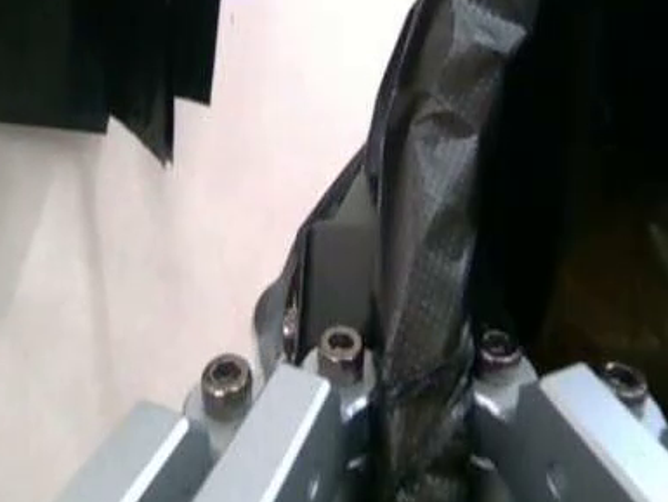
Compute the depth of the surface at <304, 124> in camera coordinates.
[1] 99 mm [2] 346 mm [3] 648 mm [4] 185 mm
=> [3] 648 mm
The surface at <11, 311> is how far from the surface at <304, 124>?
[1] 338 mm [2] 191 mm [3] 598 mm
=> [1] 338 mm
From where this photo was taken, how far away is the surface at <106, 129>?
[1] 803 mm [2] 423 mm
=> [2] 423 mm
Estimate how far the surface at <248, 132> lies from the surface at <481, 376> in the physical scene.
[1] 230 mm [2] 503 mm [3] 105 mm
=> [2] 503 mm
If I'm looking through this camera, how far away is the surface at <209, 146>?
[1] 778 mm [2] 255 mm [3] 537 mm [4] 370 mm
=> [3] 537 mm
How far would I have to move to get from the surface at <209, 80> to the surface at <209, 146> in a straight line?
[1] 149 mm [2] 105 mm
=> [2] 105 mm
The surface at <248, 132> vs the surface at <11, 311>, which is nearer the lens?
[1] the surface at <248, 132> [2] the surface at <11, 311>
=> [2] the surface at <11, 311>
